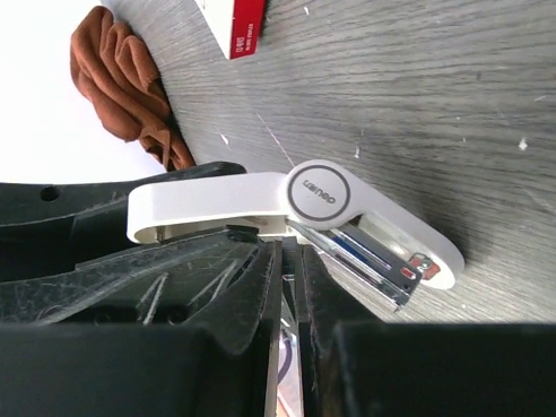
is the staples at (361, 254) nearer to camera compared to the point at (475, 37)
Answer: no
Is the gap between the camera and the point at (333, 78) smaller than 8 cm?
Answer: no
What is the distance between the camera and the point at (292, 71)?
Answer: 19.6 cm
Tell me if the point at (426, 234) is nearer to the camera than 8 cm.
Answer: no
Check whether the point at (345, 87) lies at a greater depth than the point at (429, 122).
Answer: yes
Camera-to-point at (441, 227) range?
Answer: 15.3 cm
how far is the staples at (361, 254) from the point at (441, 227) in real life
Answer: 3.2 cm
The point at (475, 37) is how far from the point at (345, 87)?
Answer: 6.5 cm
